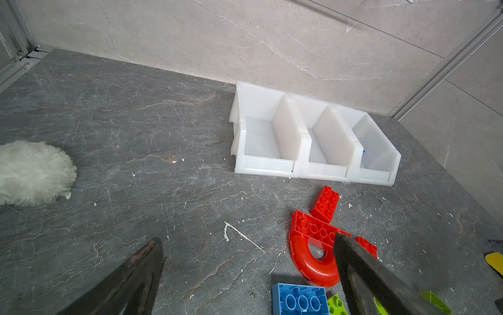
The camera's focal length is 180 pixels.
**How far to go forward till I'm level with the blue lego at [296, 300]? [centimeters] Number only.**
5.0

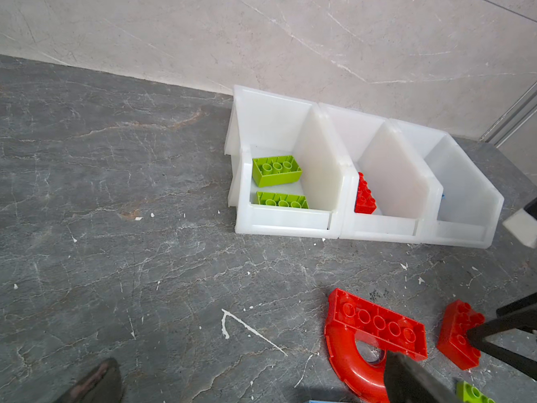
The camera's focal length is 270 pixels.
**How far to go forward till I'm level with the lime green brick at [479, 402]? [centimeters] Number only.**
9.3

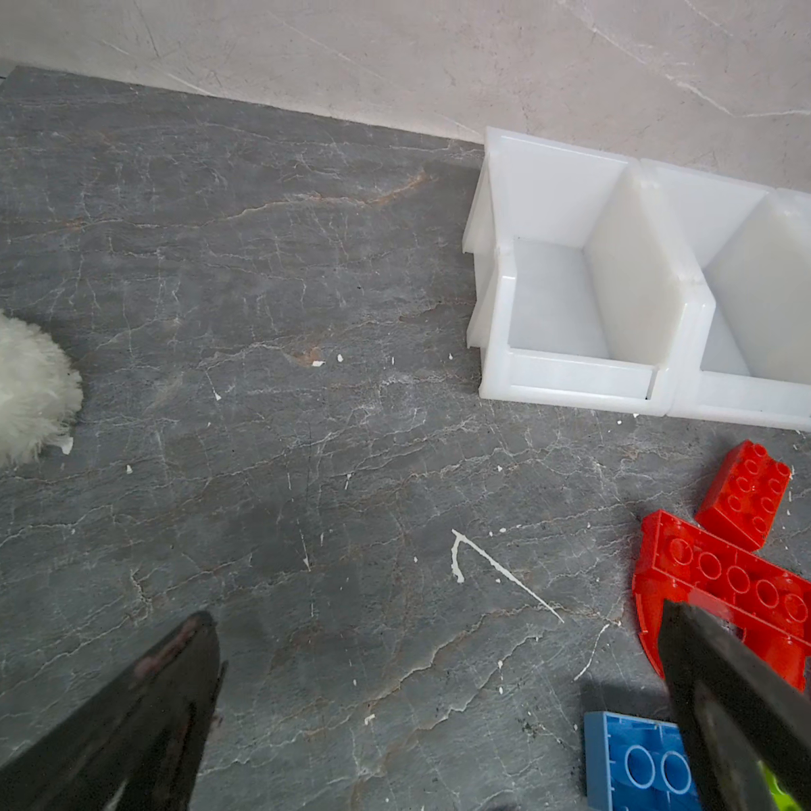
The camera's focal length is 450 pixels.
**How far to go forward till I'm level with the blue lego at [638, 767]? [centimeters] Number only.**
4.0

